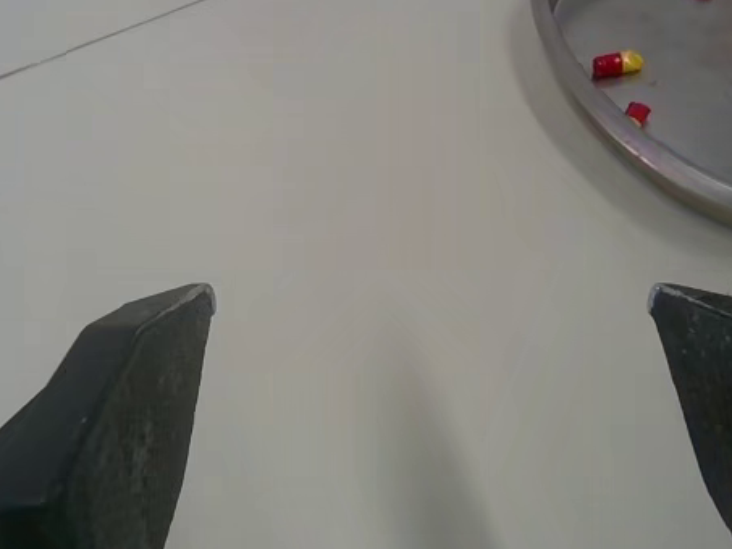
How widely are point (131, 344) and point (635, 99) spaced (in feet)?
0.689

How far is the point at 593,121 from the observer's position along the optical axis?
210 mm

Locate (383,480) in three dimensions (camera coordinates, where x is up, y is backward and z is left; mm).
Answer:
(-57, -178, -5)

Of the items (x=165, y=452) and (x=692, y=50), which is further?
(x=692, y=50)

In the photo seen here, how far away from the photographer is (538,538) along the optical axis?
160 mm

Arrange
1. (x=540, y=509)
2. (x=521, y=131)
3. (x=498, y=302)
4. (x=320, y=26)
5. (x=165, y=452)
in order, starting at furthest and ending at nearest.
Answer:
(x=320, y=26) → (x=521, y=131) → (x=498, y=302) → (x=540, y=509) → (x=165, y=452)

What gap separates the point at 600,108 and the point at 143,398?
17.9 cm

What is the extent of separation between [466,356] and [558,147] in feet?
0.278

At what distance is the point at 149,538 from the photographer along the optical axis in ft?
0.242

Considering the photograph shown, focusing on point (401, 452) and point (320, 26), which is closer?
point (401, 452)

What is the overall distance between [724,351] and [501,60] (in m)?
0.193

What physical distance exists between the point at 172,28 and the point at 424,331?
21.8 cm

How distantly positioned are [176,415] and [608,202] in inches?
6.47

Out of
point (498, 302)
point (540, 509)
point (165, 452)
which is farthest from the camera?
point (498, 302)

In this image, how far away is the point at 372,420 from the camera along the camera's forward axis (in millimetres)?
187

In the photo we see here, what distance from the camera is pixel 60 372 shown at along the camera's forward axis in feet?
0.227

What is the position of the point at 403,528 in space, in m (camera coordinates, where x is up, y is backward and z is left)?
(-0.067, -0.170, -0.010)

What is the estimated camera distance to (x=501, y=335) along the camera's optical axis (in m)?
0.190

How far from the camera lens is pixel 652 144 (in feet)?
0.622

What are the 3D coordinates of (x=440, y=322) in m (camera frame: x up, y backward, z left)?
(-0.015, -0.197, -0.023)

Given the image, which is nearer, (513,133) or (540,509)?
(540,509)

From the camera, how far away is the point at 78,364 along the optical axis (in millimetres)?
70

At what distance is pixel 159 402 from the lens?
0.253 ft
